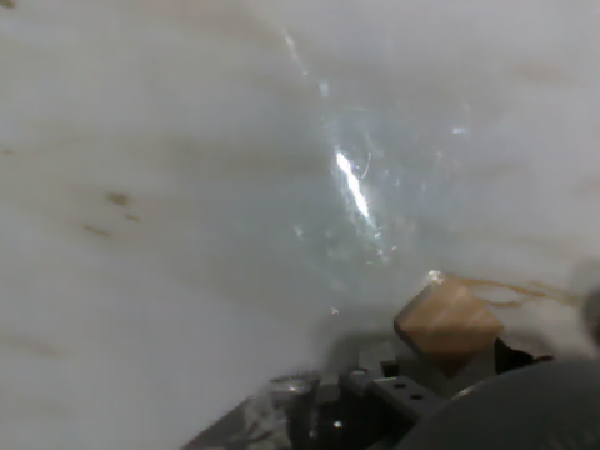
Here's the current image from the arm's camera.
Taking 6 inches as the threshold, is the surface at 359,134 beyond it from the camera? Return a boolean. true
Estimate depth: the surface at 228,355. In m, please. 0.288 metres
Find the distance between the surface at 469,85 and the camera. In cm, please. 28.3 centimetres
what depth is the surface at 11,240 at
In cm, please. 30.0 centimetres
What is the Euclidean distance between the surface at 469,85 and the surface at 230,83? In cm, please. 12.2 centimetres
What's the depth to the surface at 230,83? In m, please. 0.293 metres
